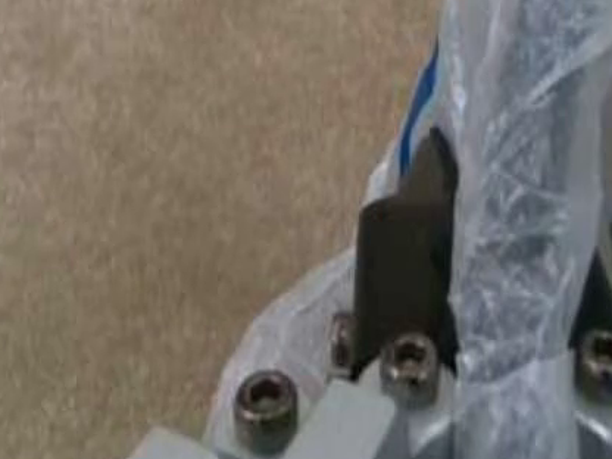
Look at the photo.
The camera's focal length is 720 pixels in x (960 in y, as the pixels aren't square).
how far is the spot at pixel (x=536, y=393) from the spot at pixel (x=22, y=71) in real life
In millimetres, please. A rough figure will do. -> 400 millimeters
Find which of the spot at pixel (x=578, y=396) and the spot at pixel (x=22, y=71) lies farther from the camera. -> the spot at pixel (x=22, y=71)
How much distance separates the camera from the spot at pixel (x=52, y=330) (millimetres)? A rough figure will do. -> 389 millimeters
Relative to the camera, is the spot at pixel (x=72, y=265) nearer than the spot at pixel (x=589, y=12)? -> no
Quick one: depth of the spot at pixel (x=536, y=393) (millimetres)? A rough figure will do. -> 95 millimeters
